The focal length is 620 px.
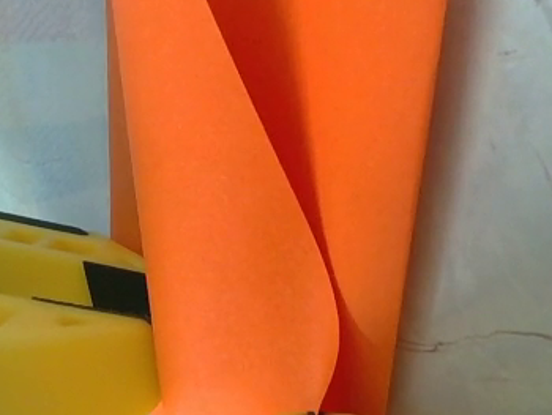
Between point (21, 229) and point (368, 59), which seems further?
point (21, 229)

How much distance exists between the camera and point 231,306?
0.10 meters

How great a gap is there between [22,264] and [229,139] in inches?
2.75

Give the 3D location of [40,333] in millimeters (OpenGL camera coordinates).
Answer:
(-36, -20, -97)

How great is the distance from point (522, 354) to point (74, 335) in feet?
0.22

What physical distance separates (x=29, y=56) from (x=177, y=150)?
0.355 ft

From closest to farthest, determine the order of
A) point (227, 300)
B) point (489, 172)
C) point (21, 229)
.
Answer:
point (489, 172) → point (227, 300) → point (21, 229)

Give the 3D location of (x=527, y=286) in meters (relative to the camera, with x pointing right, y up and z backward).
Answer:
(0.030, -0.009, -0.072)

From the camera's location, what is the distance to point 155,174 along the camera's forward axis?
0.325 ft

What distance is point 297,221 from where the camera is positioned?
90 millimetres

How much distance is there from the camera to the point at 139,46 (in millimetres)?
94

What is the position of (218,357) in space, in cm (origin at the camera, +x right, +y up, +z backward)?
(-0.9, -2.4, -10.1)

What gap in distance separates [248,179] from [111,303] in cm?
6.1

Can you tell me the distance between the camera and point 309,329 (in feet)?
0.30

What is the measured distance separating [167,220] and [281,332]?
25 millimetres

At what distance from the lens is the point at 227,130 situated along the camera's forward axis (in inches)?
3.52

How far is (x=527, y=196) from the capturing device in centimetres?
6.9

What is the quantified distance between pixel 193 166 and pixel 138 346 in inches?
1.43

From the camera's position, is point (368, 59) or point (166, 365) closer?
point (368, 59)

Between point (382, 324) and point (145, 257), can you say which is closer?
point (382, 324)

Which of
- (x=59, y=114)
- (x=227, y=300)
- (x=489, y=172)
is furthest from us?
(x=59, y=114)

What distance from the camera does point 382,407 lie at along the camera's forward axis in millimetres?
91

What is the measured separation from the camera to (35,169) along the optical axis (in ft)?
0.64
